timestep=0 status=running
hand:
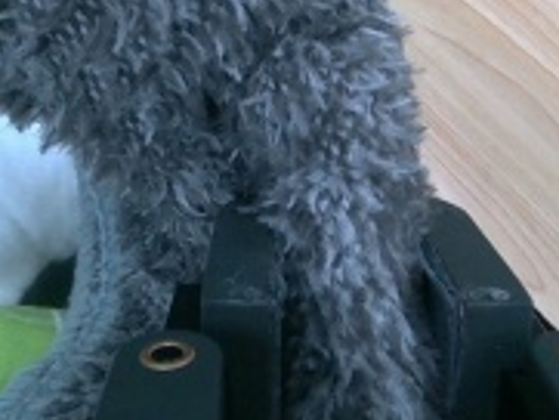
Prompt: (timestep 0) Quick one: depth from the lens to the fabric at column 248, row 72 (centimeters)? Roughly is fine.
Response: About 9 centimetres from the camera.

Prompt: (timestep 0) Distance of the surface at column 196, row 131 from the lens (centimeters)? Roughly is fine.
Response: 10 centimetres from the camera.

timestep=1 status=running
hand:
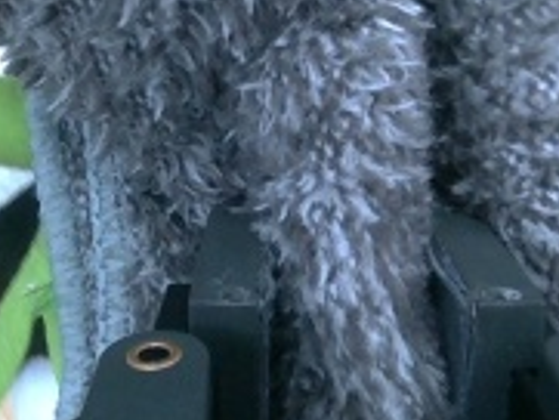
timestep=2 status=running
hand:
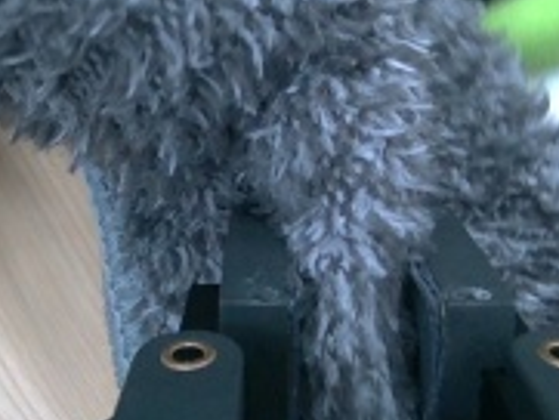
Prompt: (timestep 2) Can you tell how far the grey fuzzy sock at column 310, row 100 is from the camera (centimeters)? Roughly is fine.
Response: Looks like 9 centimetres.

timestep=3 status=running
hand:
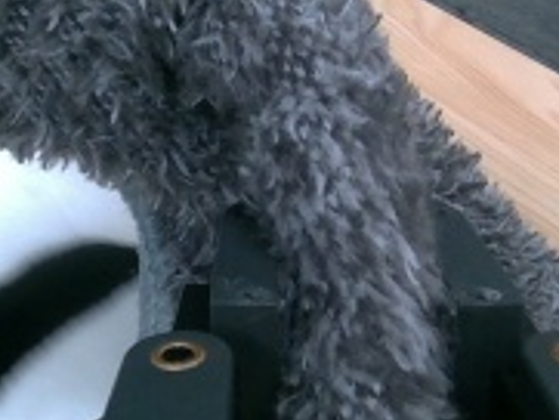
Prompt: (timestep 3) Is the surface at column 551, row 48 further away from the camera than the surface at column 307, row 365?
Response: Yes

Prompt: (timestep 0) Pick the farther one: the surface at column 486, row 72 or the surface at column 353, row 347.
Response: My answer is the surface at column 486, row 72.

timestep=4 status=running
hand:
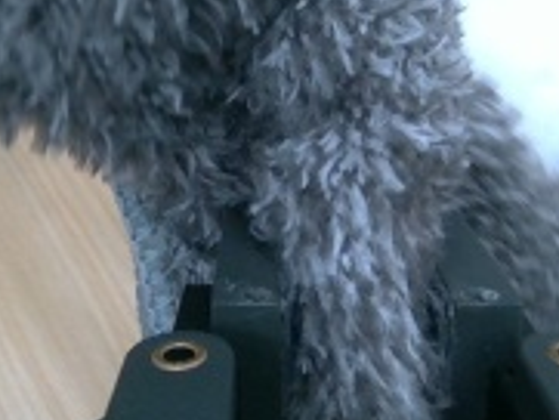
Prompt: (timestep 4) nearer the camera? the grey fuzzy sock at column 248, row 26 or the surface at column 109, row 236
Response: Pretty sure it's the grey fuzzy sock at column 248, row 26.

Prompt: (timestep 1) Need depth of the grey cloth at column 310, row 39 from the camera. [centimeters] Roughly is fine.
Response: Close to 9 centimetres.

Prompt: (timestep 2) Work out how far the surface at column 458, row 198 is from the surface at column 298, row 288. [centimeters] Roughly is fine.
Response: About 3 centimetres apart.

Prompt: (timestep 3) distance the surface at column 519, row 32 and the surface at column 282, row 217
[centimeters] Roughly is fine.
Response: That's roughly 132 centimetres.

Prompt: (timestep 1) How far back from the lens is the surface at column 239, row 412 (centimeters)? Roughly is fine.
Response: 8 centimetres or so.

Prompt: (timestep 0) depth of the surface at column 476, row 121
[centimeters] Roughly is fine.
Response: It's roughly 26 centimetres from the lens.

